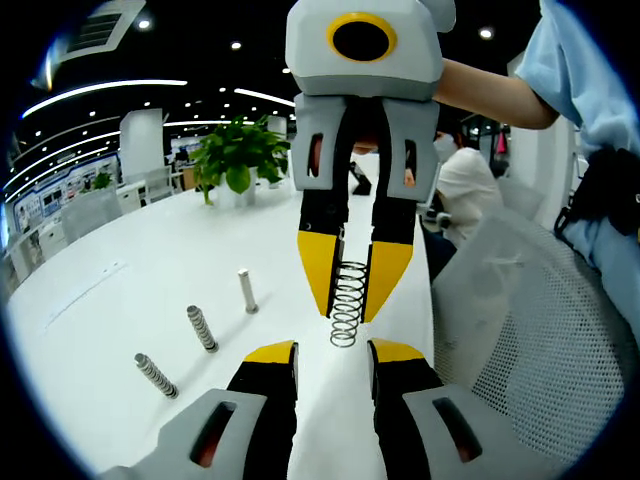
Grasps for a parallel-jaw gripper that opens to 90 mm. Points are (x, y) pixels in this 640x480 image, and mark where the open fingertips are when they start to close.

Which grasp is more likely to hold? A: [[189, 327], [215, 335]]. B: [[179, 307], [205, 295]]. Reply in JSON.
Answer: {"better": "A", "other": "misses"}

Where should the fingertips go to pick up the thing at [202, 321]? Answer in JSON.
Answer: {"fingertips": [[187, 337], [217, 323]]}

